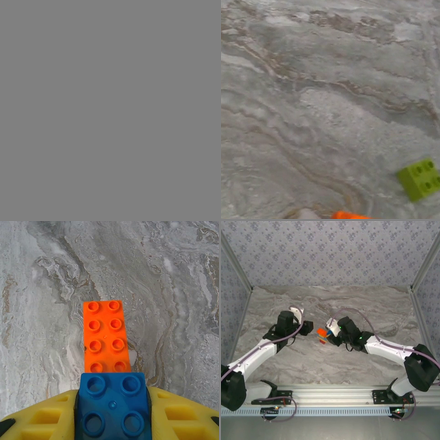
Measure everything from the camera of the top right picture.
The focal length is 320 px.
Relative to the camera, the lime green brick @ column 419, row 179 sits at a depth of 300 mm.
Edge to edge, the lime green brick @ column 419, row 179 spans 36 mm.
